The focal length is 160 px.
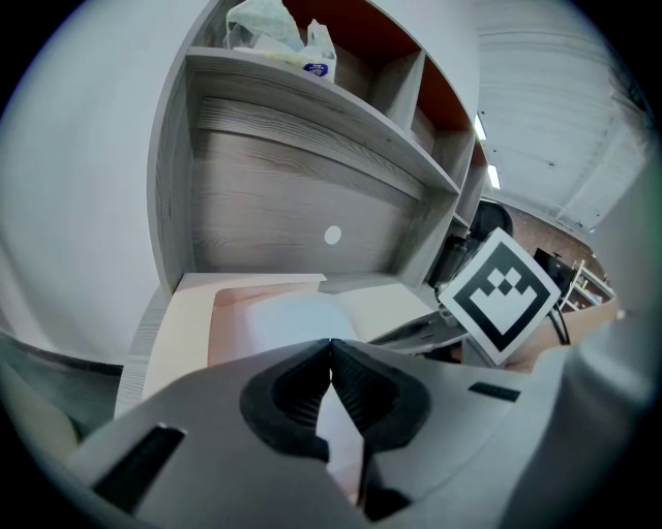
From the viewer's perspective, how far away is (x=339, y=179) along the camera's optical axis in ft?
1.029

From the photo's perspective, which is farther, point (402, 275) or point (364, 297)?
point (402, 275)

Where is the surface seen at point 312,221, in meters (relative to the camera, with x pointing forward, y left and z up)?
(0.336, 0.040, 0.096)

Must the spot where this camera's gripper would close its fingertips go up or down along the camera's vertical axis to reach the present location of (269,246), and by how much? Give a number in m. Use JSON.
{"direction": "up", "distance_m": 0.092}

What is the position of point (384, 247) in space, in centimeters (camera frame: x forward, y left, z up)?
(49.8, -17.7, 5.8)

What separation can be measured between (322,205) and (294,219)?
0.069 meters

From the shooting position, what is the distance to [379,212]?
16.31 inches

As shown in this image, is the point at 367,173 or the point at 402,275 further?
the point at 402,275

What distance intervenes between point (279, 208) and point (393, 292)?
0.360 m

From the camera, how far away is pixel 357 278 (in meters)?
0.454

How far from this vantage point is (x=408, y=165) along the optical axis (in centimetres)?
31.4

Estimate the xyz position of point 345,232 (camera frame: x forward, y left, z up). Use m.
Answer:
(0.395, -0.039, 0.083)

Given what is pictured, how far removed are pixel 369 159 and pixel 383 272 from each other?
14.66 inches

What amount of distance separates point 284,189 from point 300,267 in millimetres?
183

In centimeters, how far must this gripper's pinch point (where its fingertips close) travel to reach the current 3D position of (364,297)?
26.8

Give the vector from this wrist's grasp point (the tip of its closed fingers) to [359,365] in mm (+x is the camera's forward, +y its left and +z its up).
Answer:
(-38, -7, 1)

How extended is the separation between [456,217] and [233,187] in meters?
0.599

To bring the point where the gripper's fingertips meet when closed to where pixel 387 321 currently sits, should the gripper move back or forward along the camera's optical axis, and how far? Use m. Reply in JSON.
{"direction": "forward", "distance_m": 0.197}

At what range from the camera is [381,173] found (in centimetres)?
33.9

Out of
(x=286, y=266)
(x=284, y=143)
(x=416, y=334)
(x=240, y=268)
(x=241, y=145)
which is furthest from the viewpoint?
(x=286, y=266)

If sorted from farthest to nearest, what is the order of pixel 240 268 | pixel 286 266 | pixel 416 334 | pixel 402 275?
pixel 402 275, pixel 286 266, pixel 240 268, pixel 416 334

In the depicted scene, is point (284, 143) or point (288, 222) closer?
point (284, 143)

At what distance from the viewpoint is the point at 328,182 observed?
0.306 metres

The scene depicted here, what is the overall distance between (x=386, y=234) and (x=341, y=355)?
0.446 metres

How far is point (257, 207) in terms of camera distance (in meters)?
0.265

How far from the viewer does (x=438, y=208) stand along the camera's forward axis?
1.343 ft

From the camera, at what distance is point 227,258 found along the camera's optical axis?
0.917 ft
